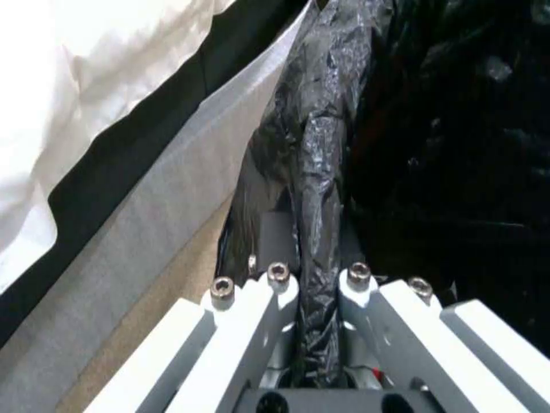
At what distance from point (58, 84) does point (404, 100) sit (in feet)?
0.80

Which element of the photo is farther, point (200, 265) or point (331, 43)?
point (200, 265)

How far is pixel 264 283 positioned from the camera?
0.09 m

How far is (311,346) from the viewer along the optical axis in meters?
0.08

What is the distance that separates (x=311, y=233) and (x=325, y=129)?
0.03 m

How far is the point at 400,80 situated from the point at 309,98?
0.08 m

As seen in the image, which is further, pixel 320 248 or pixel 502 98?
pixel 502 98

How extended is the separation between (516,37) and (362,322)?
0.16 metres

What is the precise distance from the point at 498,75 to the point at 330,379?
0.17 m

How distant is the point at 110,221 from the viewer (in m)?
0.38

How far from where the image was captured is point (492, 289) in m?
0.21

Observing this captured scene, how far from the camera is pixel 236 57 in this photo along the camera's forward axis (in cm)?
53.9

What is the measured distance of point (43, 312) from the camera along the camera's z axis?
0.34m

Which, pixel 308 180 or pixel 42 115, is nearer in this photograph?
pixel 308 180

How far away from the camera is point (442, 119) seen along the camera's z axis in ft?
0.61

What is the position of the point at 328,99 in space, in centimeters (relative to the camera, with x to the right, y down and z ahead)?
(2.1, -3.1, 10.7)

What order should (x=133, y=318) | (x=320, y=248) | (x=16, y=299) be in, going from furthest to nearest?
(x=133, y=318) > (x=16, y=299) > (x=320, y=248)

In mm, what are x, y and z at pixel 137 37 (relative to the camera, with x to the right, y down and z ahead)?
(-130, -120, 262)

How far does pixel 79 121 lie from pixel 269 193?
0.20 m

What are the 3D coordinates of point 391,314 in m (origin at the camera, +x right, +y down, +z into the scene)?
(0.031, 0.022, 0.073)

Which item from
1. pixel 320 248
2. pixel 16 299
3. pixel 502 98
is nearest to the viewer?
pixel 320 248

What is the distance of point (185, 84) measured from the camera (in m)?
0.43

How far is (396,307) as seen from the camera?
2.84 inches
